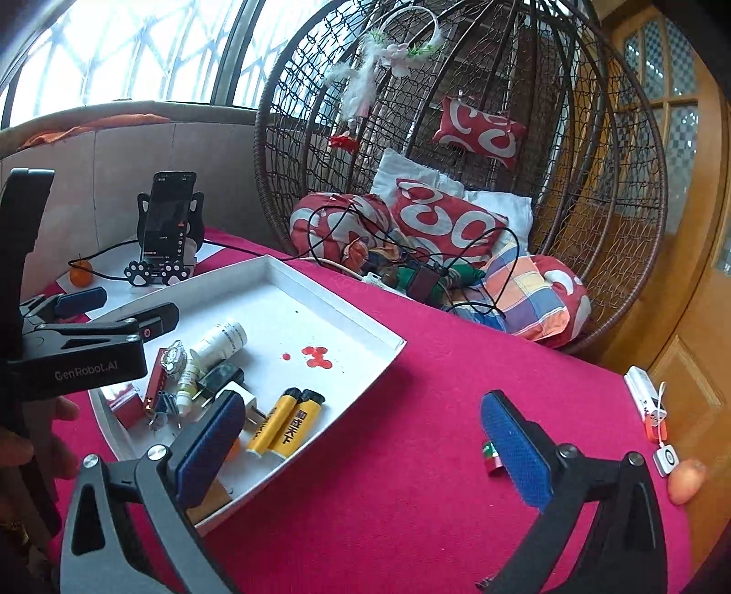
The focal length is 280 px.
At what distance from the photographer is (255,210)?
831 millimetres

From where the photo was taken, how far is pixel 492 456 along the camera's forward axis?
9.15 inches

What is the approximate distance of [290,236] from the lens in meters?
0.541

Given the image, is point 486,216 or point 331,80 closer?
point 331,80

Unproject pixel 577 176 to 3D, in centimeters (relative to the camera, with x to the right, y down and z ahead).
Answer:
(75.2, -46.0, 68.8)

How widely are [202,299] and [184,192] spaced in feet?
0.562

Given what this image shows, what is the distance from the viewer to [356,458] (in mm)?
232

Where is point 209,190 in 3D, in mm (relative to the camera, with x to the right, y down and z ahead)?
(-392, -302, 597)

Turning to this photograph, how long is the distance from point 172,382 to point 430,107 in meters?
1.089

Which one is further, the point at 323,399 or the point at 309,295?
the point at 309,295

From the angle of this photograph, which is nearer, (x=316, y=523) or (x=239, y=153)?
(x=316, y=523)

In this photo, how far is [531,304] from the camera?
50.1 centimetres

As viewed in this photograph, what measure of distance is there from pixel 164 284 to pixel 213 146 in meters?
0.423

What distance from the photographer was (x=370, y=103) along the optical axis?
1.769ft

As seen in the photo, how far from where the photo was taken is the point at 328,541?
16.1 cm

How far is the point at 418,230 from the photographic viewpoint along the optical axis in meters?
0.808

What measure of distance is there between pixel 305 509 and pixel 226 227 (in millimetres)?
761

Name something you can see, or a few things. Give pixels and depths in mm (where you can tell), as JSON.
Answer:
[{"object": "red tablecloth", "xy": [411, 411], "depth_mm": 292}, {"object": "small red roll", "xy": [491, 458]}]
